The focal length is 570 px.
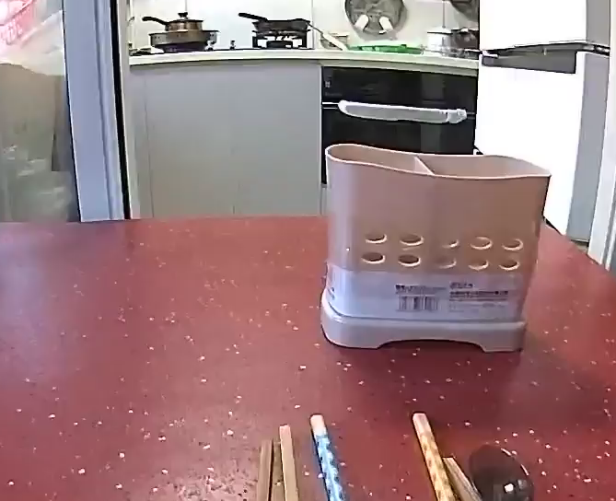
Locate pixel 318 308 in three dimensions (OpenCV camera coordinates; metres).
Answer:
(0.008, 0.047, 0.464)

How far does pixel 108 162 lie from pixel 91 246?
0.533 feet

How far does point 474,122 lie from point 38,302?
73.06 inches

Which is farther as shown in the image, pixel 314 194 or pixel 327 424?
pixel 314 194

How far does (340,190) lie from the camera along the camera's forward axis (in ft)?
1.213

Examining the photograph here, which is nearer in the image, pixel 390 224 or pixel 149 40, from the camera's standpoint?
pixel 390 224

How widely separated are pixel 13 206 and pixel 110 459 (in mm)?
730

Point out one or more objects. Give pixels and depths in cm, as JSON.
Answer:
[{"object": "pale pink utensil holder", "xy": [435, 242], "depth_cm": 37.4}, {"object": "red speckled table", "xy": [43, 404], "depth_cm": 31.7}]

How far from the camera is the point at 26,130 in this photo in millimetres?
831

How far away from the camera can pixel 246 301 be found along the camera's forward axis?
47.4 cm

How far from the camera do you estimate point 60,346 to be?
38.9cm

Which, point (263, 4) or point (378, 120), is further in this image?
point (263, 4)

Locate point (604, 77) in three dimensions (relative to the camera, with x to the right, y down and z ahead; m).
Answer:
(0.409, -0.249, 0.684)

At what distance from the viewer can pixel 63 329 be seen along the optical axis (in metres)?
0.414

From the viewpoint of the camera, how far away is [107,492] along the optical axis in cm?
24.9

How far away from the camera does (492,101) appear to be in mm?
1366

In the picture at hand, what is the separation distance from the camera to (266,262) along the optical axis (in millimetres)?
563

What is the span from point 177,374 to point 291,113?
6.056ft
